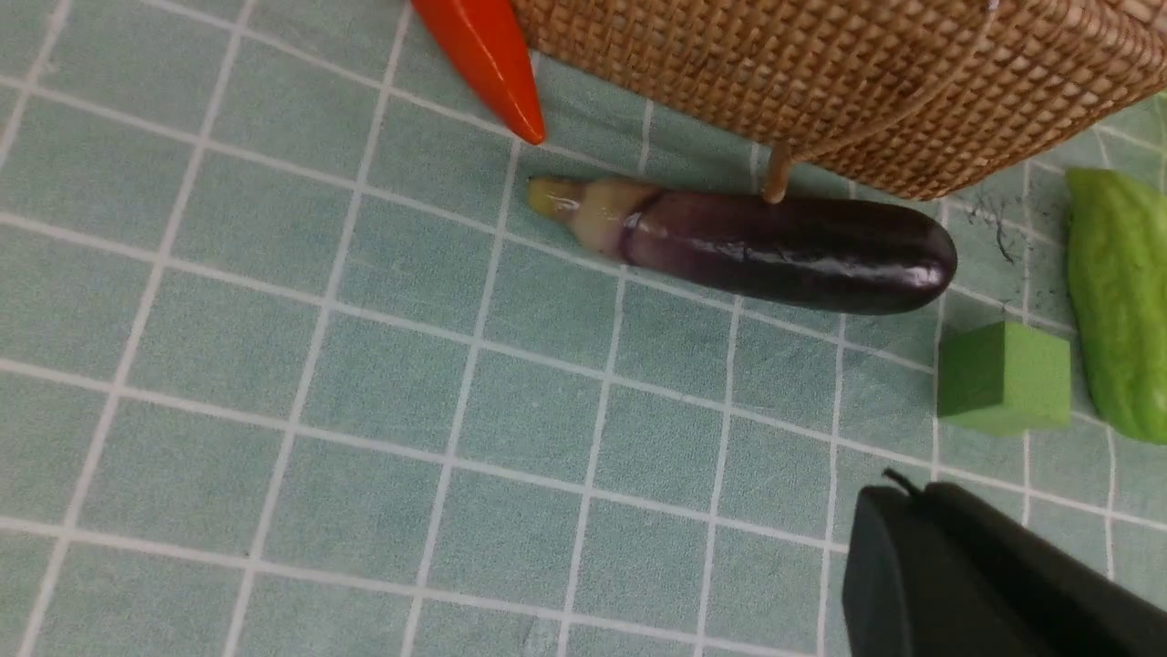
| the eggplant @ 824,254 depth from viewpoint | 29cm. |
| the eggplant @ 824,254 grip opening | 4cm. |
